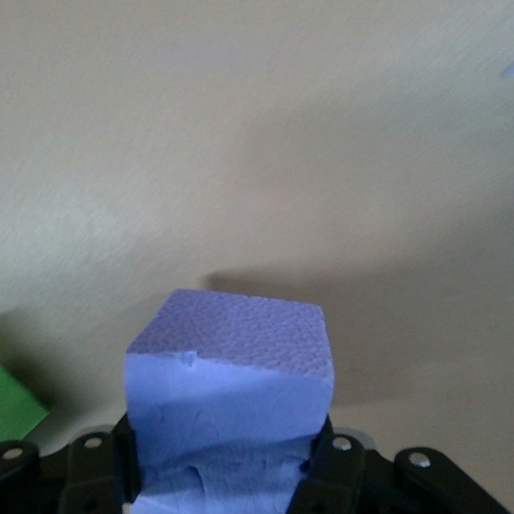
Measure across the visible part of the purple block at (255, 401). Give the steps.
Physical size ≈ 5.5 cm
Endpoints: (127, 401), (330, 401)
Size in the image = 330 − 127 = 203 px
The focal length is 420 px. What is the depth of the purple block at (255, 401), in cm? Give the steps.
Depth = focal length × physical size / size in the image = 420 × 5.5 / 203 = 11.4 cm
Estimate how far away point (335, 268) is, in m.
0.184
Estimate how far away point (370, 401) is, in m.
0.195
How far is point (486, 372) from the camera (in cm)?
19.0
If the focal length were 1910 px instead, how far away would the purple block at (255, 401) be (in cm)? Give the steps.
Depth = focal length × physical size / size in the image = 1910 × 5.5 / 203 = 51.7 cm
